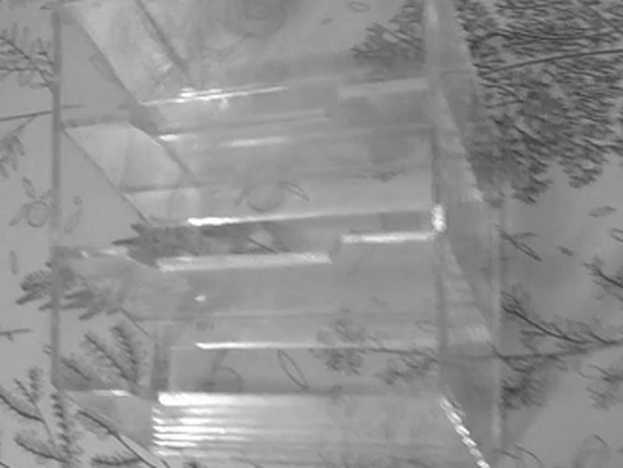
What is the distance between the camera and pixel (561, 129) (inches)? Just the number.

7.9

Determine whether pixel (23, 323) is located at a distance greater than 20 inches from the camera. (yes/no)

No.

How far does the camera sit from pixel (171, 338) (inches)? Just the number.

9.3

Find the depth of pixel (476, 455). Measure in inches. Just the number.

7.2

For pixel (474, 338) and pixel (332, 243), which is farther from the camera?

pixel (332, 243)

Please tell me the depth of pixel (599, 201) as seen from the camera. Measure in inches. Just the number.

7.6

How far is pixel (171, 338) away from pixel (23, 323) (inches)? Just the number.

2.3

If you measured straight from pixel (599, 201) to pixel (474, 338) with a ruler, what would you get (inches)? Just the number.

2.1

